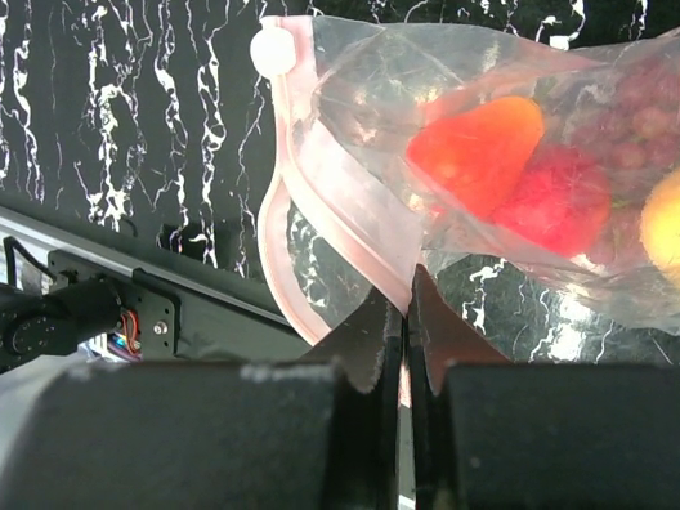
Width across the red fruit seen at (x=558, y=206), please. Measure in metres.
I'd put it at 0.065m.

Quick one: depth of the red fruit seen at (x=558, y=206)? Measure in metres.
Maybe 0.346m.

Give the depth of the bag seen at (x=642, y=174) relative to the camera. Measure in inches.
Close to 13.2in.

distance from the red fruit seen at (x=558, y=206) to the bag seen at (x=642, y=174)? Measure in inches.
I'd say 2.3in.

